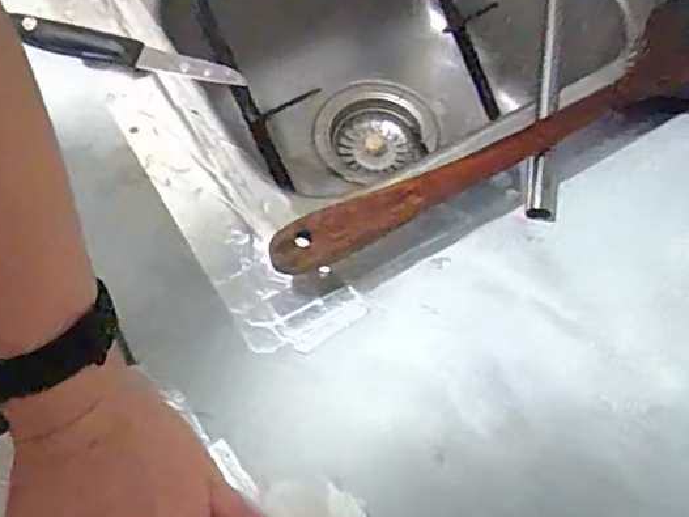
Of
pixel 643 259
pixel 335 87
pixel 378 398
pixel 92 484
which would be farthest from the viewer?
pixel 335 87

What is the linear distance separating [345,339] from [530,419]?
10.9 centimetres

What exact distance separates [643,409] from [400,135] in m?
0.35

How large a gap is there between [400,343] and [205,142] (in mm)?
181

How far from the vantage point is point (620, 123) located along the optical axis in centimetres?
47.7

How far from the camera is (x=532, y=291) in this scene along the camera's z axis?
43.4cm

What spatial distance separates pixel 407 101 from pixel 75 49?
11.84 inches

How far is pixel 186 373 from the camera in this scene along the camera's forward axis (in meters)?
0.40

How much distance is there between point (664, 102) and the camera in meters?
0.48

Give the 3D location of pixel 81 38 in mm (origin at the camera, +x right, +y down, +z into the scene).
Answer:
(-181, -152, 496)

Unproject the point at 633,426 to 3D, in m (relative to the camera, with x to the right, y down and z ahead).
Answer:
(0.157, 0.091, 0.401)

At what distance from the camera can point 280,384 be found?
0.40 metres

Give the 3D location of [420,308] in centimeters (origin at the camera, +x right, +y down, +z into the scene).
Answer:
(4.4, 2.9, 42.4)

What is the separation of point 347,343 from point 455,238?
0.09m

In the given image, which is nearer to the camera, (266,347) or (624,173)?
(266,347)

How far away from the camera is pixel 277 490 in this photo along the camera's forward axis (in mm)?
363

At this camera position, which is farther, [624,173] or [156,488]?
[624,173]

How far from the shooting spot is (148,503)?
13.22 inches

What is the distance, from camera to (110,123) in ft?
1.57

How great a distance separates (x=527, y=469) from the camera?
0.39 meters

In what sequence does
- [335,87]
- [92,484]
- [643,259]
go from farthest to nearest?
[335,87], [643,259], [92,484]

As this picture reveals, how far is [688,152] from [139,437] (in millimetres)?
381

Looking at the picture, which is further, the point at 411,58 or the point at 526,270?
the point at 411,58
